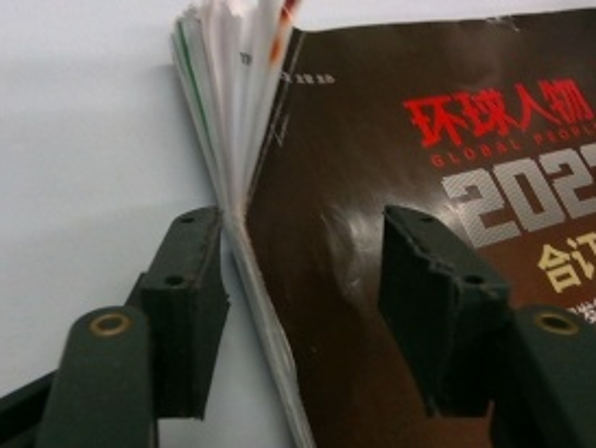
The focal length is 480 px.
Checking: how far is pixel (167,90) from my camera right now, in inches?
~5.2 inches.
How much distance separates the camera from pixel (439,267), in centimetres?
~7.8 centimetres.
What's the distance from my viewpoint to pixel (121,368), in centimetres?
~5.8 centimetres.
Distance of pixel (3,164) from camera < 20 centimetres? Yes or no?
Yes.
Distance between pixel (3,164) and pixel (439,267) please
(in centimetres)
~10.0 centimetres.
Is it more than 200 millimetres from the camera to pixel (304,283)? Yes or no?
No.
